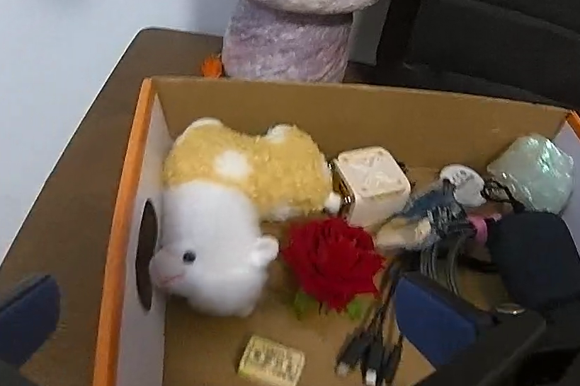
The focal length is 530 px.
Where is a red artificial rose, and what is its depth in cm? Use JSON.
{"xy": [333, 256], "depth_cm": 28.3}
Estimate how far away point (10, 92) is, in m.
0.636
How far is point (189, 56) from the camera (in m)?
0.469
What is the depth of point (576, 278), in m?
0.263
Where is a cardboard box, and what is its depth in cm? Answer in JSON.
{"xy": [164, 362], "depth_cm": 25.5}
